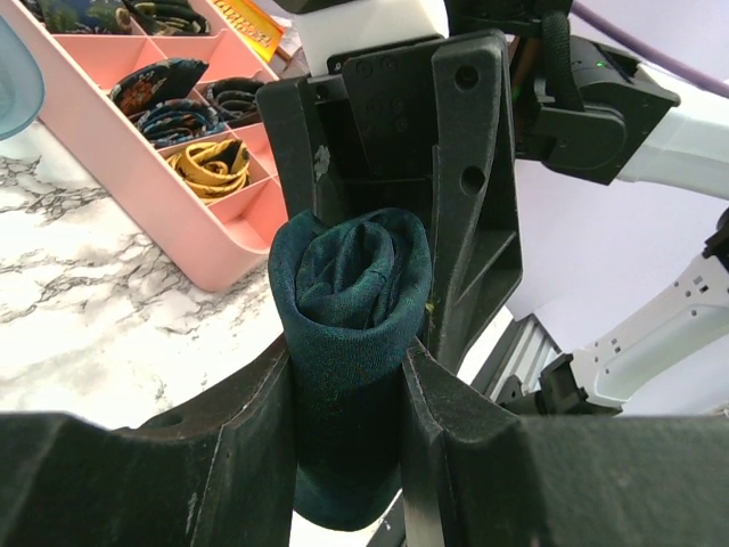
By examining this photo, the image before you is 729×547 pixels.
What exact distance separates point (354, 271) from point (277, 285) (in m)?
0.025

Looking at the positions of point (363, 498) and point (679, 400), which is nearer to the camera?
point (363, 498)

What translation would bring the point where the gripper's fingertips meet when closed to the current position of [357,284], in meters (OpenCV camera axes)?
(0.004, -0.017, -0.030)

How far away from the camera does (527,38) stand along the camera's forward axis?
0.718 ft

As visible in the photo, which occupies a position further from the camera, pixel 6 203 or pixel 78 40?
pixel 78 40

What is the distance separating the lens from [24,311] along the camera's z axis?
0.976ft

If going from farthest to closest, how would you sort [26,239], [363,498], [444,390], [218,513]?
1. [26,239]
2. [363,498]
3. [444,390]
4. [218,513]

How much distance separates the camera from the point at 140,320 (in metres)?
0.348

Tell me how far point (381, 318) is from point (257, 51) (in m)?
0.554

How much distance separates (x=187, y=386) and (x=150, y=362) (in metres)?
0.033

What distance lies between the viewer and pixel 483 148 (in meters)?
0.147

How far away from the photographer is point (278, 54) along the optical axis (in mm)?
678

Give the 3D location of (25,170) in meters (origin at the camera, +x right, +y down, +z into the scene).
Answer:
(-0.270, -0.086, 0.348)

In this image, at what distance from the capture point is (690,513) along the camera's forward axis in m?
0.030

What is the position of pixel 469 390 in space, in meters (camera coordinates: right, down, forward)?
(0.021, 0.022, 0.089)

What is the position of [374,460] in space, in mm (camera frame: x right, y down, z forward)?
(2, 49, 121)

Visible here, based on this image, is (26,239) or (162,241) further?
(162,241)

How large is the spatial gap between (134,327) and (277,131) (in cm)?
23.8

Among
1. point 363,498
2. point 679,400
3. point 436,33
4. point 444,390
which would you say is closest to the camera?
point 444,390

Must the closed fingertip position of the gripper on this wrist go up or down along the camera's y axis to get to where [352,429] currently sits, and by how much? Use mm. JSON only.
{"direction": "down", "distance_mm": 20}

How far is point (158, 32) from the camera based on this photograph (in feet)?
1.437

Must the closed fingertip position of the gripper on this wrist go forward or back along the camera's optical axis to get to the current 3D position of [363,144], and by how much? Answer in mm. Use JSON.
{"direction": "forward", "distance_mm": 35}

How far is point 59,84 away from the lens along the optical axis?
0.341 meters

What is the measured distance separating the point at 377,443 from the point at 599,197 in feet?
2.502

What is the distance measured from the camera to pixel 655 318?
16.85 inches

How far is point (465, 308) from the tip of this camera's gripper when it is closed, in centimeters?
4.8

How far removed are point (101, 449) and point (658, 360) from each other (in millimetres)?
513
